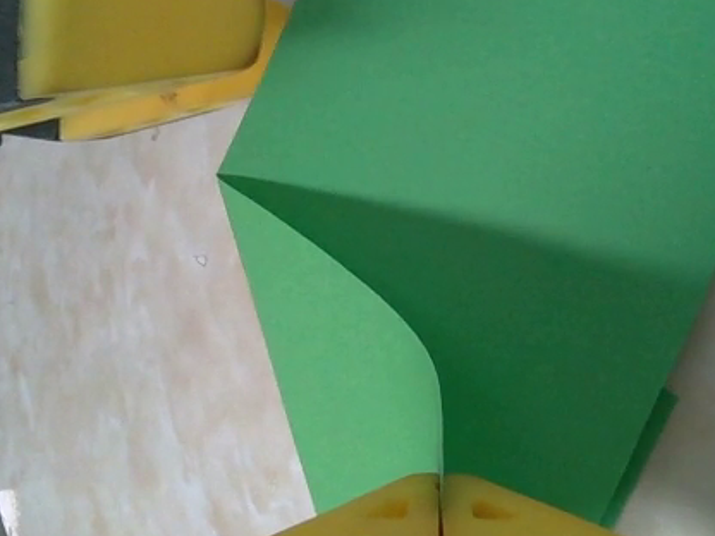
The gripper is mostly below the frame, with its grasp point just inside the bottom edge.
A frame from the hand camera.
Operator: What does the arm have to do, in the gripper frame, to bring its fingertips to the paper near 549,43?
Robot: Right by 2.1 centimetres / up by 5.4 centimetres / forward by 6.0 centimetres.
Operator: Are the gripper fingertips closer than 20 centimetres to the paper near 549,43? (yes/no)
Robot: Yes.
